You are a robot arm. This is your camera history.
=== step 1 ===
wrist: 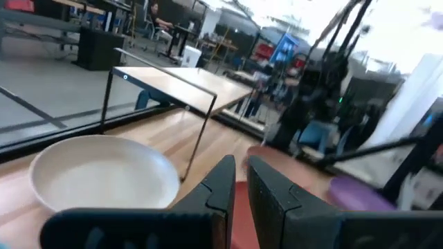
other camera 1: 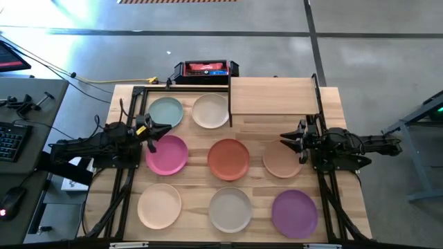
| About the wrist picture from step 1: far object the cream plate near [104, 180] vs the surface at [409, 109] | surface at [409, 109] |
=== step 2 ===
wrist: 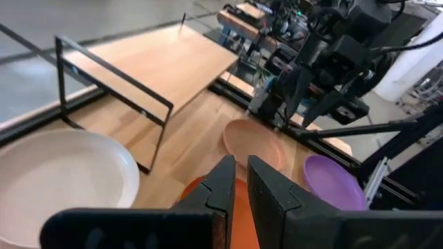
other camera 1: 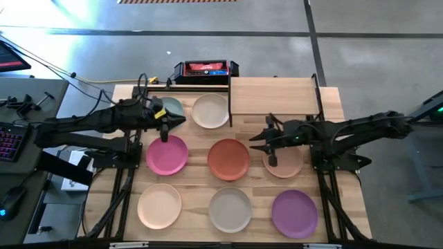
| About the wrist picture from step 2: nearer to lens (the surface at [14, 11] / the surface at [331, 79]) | surface at [331, 79] |
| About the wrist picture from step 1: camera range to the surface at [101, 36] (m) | 3.31 |
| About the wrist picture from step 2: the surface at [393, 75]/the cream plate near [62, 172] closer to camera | cream plate near [62, 172] |
